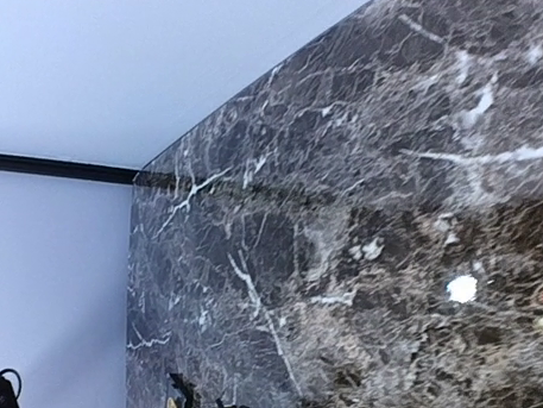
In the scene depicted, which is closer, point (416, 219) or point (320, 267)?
point (416, 219)

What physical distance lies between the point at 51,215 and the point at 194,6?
2.046 feet

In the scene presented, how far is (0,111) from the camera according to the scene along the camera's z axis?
1.539ft

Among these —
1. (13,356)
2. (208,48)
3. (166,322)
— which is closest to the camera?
(208,48)

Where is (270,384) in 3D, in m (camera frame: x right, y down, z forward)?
(0.001, 0.149, 0.314)

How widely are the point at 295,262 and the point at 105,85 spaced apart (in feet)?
0.955

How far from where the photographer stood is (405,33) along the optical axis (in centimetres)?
23.0

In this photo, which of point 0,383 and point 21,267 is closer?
point 0,383

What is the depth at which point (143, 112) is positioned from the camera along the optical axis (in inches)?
19.71

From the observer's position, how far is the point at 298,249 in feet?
1.006

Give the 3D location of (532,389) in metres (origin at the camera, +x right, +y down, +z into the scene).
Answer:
(0.118, 0.079, 0.142)

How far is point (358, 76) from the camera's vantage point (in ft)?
0.873

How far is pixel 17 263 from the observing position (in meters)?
0.688

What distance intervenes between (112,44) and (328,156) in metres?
0.218

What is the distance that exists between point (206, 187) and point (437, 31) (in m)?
0.325

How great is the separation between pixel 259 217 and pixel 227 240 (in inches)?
2.50

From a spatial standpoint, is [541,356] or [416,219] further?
[416,219]

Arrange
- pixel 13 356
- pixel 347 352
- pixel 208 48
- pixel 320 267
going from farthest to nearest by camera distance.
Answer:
1. pixel 13 356
2. pixel 208 48
3. pixel 320 267
4. pixel 347 352

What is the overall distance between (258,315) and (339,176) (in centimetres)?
14.5

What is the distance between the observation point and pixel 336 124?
0.283 meters

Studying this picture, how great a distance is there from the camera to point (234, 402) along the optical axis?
1.182 feet

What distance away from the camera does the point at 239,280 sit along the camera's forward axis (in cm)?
38.1

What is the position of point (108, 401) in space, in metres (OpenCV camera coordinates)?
(-0.336, 0.417, 0.739)
